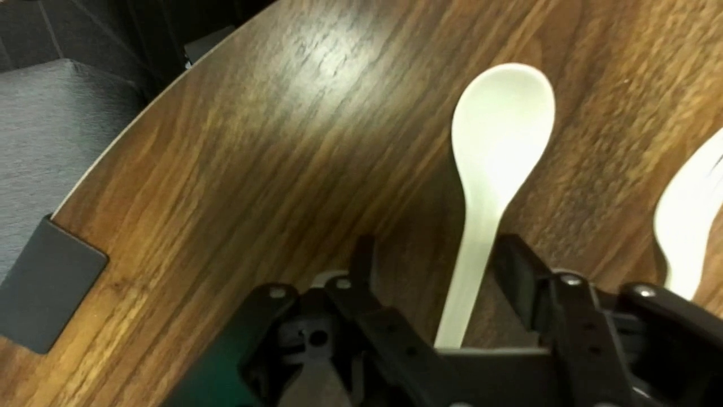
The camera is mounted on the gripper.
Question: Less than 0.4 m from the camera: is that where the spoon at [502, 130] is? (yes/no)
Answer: Yes

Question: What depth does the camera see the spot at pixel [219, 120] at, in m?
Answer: Depth: 0.153 m.

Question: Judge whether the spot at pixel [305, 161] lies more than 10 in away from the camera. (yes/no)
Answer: No

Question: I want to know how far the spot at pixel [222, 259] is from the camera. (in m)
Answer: I'd say 0.164 m.

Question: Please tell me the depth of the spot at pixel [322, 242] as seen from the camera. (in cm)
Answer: It's roughly 16.6 cm from the lens.

